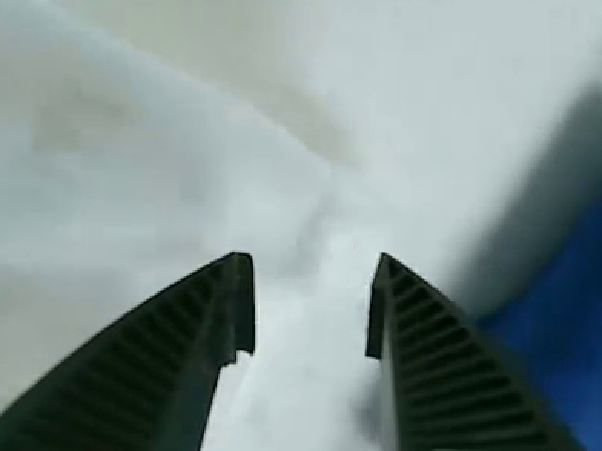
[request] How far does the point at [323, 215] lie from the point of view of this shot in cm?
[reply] Looks like 17.4 centimeters.
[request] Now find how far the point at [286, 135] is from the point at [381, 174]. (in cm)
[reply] approx 2.6 centimeters
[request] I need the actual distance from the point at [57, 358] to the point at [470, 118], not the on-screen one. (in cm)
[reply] Best guess: 12.3 centimeters.
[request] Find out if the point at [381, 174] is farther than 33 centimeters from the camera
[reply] no
